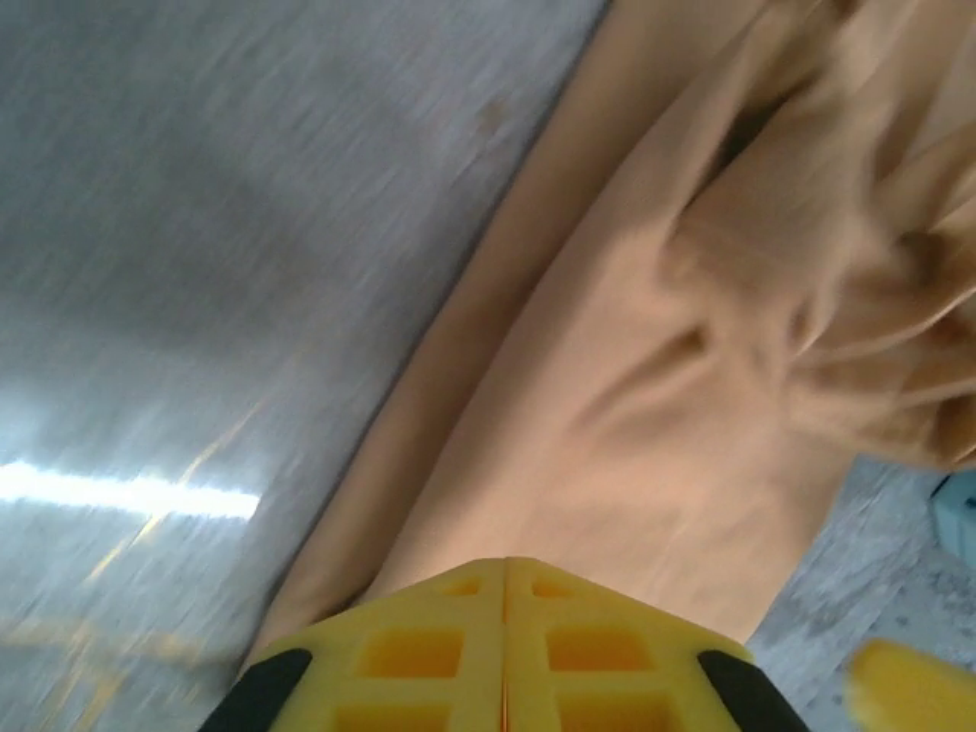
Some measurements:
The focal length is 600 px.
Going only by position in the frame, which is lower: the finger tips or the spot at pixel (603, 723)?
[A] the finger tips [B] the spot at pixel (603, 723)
B
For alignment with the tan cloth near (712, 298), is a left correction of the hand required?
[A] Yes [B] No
B
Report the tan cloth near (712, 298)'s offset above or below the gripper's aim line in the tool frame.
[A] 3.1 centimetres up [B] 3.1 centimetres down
A
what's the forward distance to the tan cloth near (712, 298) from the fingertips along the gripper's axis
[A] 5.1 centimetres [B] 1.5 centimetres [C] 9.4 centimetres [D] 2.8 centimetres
A
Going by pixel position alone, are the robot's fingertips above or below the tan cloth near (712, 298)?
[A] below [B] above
A
